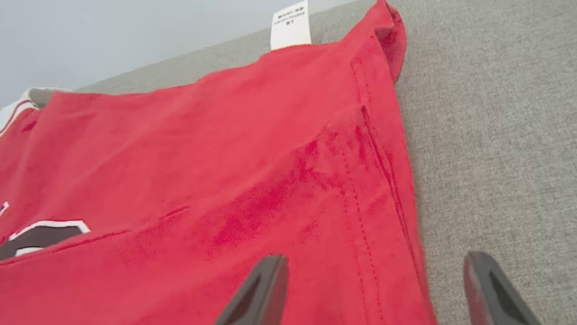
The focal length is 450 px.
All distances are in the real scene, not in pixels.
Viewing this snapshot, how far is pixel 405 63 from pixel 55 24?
50.5cm

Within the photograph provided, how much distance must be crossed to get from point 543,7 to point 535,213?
0.16 m

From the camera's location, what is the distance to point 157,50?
61.8cm

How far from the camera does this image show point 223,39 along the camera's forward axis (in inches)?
23.46

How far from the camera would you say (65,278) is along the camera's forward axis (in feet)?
0.67

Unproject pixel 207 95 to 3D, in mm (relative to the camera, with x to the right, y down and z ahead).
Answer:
(-46, -38, 299)

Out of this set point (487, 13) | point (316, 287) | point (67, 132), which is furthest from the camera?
point (67, 132)

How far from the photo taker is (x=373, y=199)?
0.543 ft

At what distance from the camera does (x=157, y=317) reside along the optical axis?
0.17 metres

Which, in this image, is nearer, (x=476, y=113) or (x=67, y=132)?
(x=476, y=113)

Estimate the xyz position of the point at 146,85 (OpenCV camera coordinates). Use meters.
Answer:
(-0.101, -0.053, 0.375)

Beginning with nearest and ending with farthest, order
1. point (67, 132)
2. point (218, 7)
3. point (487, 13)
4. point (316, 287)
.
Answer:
1. point (316, 287)
2. point (487, 13)
3. point (67, 132)
4. point (218, 7)

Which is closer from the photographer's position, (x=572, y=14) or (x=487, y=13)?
(x=572, y=14)

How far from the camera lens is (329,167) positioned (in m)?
0.18

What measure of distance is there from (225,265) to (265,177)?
4.0 cm

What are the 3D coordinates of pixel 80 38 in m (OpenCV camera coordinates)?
(-0.238, -0.140, 0.626)

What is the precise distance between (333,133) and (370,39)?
7.5 centimetres

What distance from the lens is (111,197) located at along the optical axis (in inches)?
9.64

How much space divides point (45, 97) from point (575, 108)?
1.125ft

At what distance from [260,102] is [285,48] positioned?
0.05m

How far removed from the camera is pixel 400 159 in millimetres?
176

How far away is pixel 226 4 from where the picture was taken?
572 millimetres

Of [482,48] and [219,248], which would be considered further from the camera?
[482,48]
